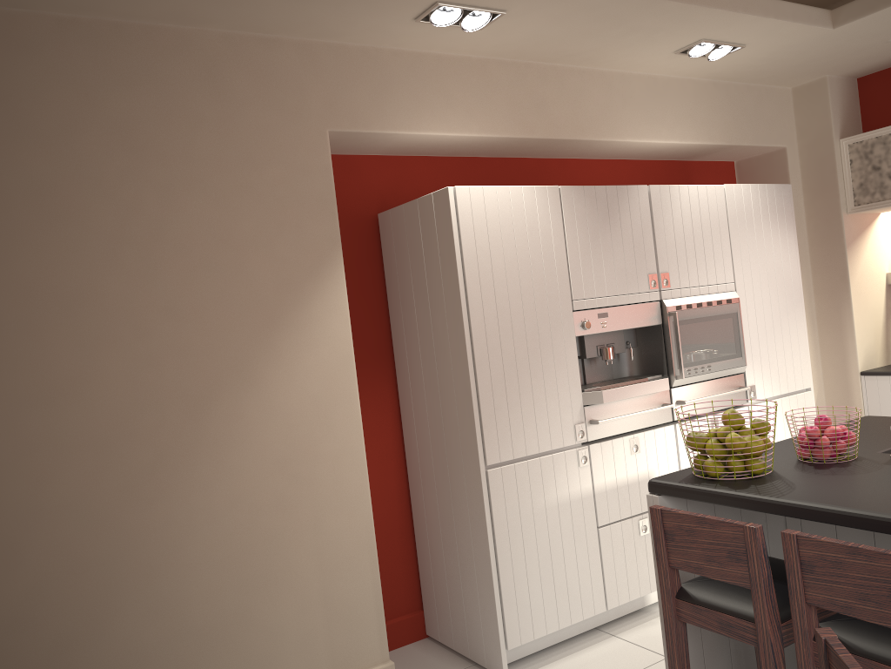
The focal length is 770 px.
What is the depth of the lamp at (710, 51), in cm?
429.5
